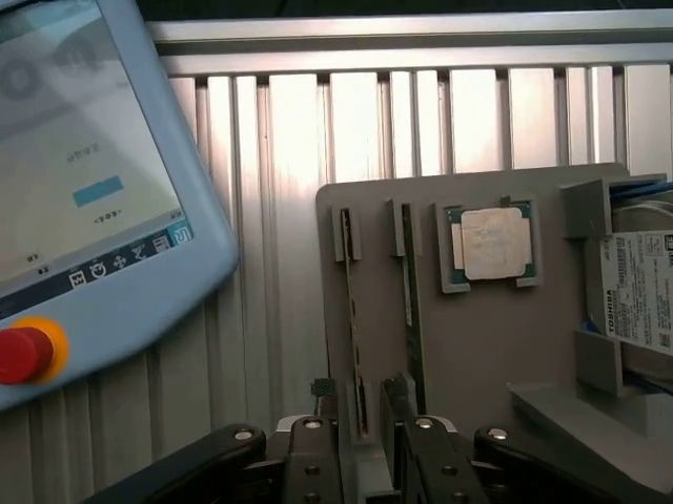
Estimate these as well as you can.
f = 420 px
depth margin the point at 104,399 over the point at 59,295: 3.8 cm
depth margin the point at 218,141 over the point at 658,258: 6.8 cm
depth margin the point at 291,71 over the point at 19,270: 4.2 cm
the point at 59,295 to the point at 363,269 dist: 17.8 cm
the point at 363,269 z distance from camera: 26.7 cm
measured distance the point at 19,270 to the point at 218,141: 13.8 cm
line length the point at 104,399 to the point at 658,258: 33.3 cm
